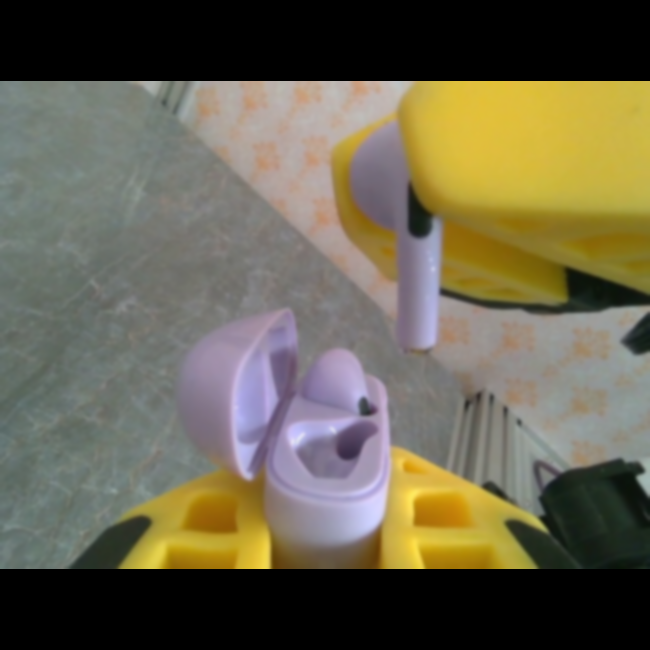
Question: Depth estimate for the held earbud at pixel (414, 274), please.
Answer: about 5 cm

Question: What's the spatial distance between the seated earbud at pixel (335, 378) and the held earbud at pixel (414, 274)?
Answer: about 3 cm

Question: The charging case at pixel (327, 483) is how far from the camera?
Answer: about 6 cm

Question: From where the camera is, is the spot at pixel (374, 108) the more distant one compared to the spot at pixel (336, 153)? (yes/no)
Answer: yes

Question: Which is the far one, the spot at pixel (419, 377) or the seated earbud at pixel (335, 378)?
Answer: the spot at pixel (419, 377)

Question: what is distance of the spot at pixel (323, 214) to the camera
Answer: about 67 cm

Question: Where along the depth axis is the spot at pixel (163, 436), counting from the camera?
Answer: about 27 cm

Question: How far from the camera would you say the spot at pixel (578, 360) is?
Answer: about 58 cm

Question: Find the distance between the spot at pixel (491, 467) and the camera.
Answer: about 50 cm

